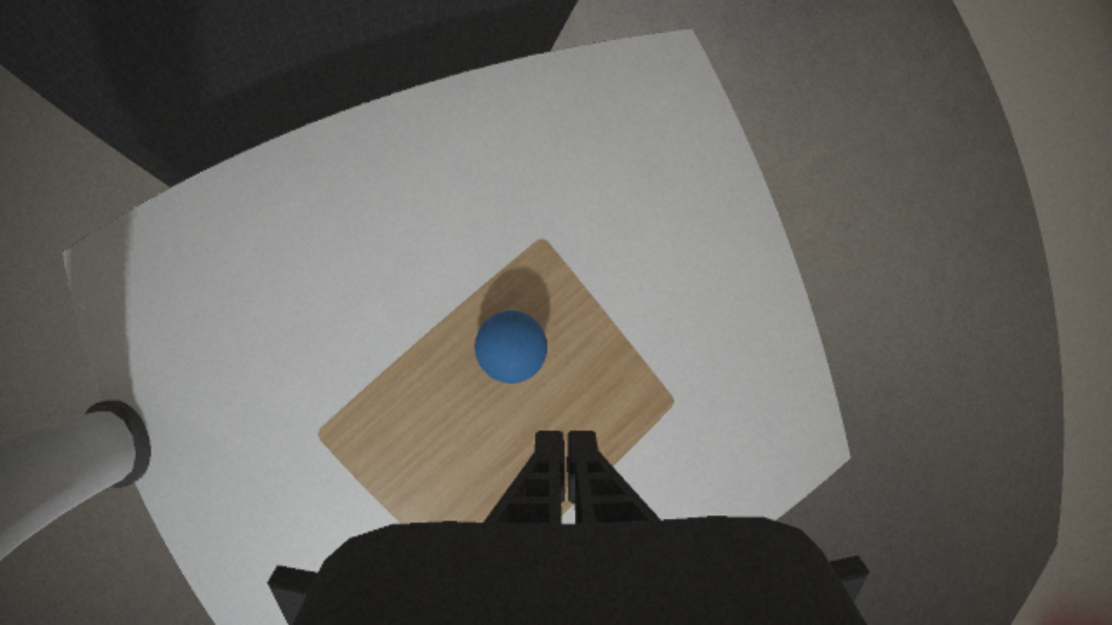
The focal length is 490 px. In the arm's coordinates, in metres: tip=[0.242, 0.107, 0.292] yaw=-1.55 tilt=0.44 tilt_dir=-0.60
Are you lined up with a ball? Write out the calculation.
Ball: at (511, 346)
Spot straight below the gripper: (457, 370)
Offset right in the image ≈ 0.041 m
Offset up in the image ≈ 0.024 m
Image right, in the arm's axes = (cos(yaw), sin(yaw)) = (cos(-1.55), sin(-1.55)) = (0.021, -1.000)
Image up, in the arm's axes = (-sin(yaw), cos(yaw)) = (1.000, 0.021)
Move = offset right · image right + offset up · image up = 0.041 · (0.021, -1.000) + 0.024 · (1.000, 0.021) = (0.025, -0.040) m
New position = tip + move = (0.242, 0.107) + (0.025, -0.040) = (0.267, 0.067) m
Length of the move = √(0.025² + (-0.040)²) = 0.047 m
Lined up (within 0.02 m)? 0.047 ≥ 0.02, so no
